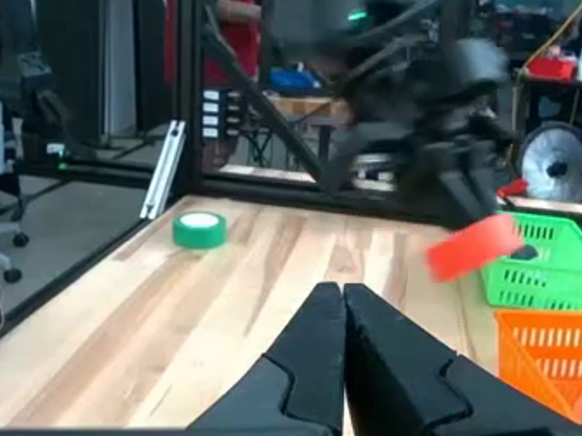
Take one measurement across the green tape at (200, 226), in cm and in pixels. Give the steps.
Actual size ≈ 5.8 cm
Opposite edges: (174, 231), (226, 231)
Apparent size = 226 − 174 = 52 px
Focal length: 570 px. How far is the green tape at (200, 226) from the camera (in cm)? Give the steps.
Distance from the camera = focal length × actual size ÷ apparent size = 570 × 5.8 ÷ 52 = 63.6 cm
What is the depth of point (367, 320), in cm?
8.9
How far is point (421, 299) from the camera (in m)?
0.555
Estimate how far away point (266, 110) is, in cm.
78.8
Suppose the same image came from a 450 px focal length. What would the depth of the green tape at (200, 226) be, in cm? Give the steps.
Distance from the camera = focal length × actual size ÷ apparent size = 450 × 5.8 ÷ 52 = 50.2 cm
